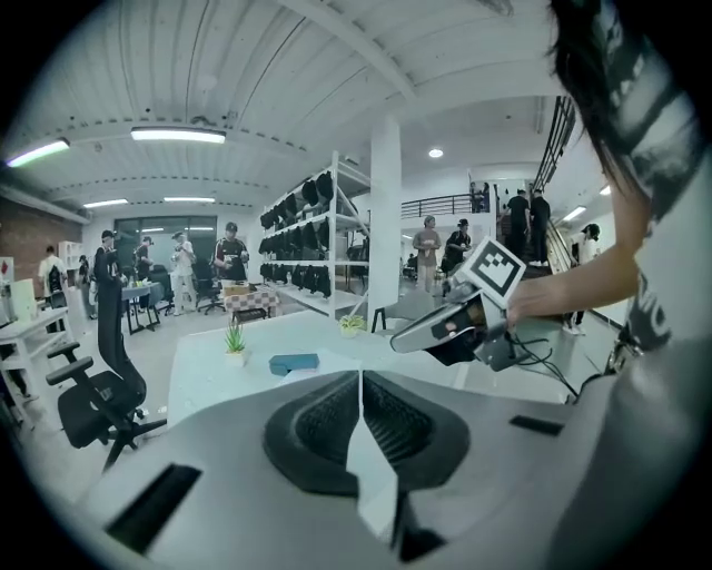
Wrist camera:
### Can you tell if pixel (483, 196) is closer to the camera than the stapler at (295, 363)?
No.

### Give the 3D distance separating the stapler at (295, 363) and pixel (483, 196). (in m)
7.66 m.

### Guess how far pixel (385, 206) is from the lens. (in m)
1.57 m.

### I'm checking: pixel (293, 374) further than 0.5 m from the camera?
No.

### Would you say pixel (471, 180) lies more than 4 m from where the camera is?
Yes.

